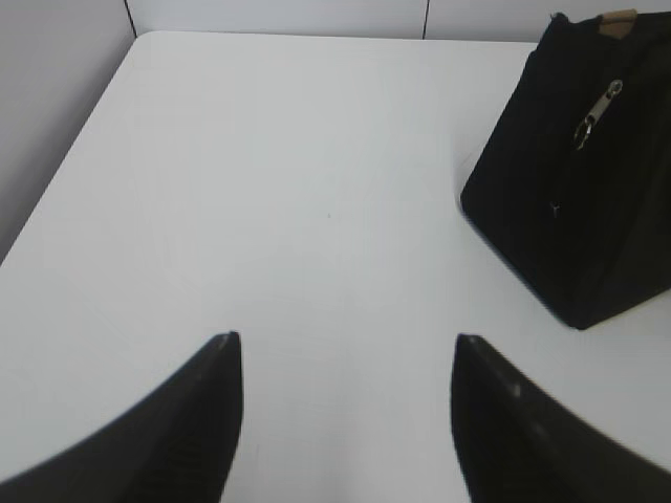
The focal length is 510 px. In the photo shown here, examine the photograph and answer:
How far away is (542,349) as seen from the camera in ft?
1.216

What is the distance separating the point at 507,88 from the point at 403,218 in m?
0.265

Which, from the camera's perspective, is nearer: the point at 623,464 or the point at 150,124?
the point at 623,464

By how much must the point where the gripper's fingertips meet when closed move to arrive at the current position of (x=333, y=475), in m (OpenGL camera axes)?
(-0.005, -0.109, -0.187)

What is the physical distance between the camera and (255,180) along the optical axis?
48.7 centimetres

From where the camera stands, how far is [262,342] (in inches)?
14.48

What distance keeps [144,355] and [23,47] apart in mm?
313

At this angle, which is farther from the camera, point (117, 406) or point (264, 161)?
point (264, 161)

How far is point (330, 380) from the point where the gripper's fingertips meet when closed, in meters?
0.237

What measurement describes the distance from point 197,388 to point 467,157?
1.543 ft

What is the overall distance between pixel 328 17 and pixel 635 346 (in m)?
0.525

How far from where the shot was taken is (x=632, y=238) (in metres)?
0.315

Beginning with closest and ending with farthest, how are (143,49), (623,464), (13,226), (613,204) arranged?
1. (623,464)
2. (613,204)
3. (13,226)
4. (143,49)

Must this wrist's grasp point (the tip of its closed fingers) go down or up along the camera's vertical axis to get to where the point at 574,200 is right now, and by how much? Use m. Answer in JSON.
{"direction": "up", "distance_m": 0.056}

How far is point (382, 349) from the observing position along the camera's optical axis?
1.200 feet

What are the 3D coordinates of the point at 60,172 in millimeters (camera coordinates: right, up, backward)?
(-260, 61, -486)

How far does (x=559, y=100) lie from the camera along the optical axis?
32.3 centimetres

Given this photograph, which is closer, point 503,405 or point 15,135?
point 503,405

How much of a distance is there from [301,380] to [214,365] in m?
0.258

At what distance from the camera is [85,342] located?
1.191 feet

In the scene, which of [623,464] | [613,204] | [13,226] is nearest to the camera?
[623,464]

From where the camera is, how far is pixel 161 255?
419mm

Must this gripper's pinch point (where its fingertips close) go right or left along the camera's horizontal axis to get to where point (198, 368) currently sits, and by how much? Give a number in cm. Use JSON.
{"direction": "left", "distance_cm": 2.9}

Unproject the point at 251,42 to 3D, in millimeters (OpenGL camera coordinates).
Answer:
(-114, 254, -674)

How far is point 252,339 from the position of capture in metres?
0.369

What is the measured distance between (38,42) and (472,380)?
1.765ft

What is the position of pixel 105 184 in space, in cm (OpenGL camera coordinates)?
(-21.4, 4.8, -47.6)
